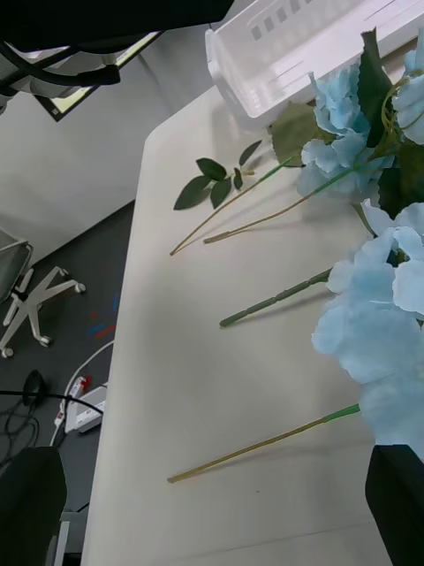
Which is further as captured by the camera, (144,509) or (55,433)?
(55,433)

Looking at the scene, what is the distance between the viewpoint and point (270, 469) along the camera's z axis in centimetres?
23.8

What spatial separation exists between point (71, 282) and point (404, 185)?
88.41 inches

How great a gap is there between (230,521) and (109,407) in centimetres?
18.1

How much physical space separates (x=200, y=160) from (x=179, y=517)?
459 mm

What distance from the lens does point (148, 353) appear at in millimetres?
382

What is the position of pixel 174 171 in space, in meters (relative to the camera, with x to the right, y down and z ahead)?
(-0.062, -0.213, 0.653)

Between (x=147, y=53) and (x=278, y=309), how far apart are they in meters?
2.129

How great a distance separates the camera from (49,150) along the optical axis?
231.9 cm

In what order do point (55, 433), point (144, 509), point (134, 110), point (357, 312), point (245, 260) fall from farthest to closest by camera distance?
point (134, 110), point (55, 433), point (245, 260), point (144, 509), point (357, 312)

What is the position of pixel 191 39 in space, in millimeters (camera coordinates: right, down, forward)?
(-90, -1355, 1902)

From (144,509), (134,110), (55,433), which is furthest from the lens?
(134,110)

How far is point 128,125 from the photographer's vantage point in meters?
2.239

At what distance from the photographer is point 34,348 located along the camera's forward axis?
2143 mm

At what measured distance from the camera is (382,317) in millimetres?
133

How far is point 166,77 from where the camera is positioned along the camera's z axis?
203.7cm

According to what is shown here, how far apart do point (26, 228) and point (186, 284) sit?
9.220ft

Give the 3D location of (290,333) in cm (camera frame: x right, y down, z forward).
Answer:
(7.0, 4.2, 29.6)

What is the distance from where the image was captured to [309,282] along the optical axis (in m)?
0.303

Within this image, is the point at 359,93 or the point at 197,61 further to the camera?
the point at 197,61

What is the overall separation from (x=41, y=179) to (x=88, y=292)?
0.951 meters

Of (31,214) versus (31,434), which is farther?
(31,214)

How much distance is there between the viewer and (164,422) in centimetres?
31.2
